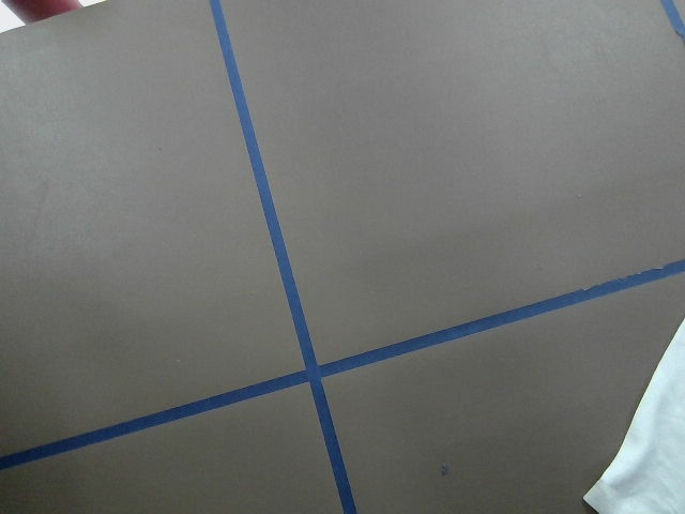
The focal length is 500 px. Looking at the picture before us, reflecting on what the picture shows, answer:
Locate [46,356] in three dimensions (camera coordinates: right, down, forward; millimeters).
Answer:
(-250, 81, 419)

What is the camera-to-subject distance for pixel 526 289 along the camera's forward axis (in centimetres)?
40.9

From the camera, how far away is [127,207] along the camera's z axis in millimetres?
441

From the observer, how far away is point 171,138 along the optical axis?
451 millimetres

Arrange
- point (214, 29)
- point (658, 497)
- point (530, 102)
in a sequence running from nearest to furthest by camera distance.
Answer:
point (658, 497), point (530, 102), point (214, 29)

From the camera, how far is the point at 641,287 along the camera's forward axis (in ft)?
1.329

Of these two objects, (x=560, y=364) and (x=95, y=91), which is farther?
(x=95, y=91)

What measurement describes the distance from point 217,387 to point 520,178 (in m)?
0.309

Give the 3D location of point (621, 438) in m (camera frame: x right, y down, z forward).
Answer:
(0.215, 0.138, 0.384)

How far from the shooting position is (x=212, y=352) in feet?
1.355

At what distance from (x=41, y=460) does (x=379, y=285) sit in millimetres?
311

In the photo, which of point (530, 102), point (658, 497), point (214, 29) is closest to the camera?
point (658, 497)

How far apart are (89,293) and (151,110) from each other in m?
0.174

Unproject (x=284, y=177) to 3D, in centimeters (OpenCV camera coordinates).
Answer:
(-5.2, -7.3, 43.9)

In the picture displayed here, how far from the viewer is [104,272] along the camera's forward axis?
1.414 ft

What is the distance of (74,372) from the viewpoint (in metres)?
0.416

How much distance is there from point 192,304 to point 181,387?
68 mm

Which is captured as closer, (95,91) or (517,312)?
(517,312)

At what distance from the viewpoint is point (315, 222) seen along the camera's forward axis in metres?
0.430

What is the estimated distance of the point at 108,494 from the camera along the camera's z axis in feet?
1.297

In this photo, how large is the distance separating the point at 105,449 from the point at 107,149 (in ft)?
0.852

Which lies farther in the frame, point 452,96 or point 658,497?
point 452,96

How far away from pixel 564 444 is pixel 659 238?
18.7 cm
